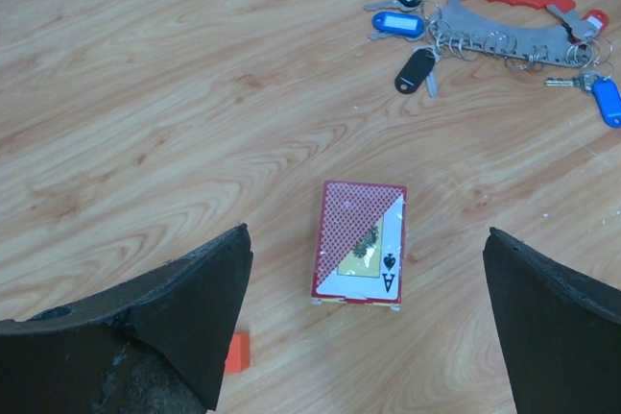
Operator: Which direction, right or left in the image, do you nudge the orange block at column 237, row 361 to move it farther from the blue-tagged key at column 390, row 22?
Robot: Left.
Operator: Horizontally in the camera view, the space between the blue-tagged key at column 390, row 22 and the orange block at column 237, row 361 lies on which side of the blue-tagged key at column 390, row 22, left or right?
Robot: Left.
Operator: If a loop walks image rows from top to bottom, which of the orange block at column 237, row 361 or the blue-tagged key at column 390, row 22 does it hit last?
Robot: The orange block.
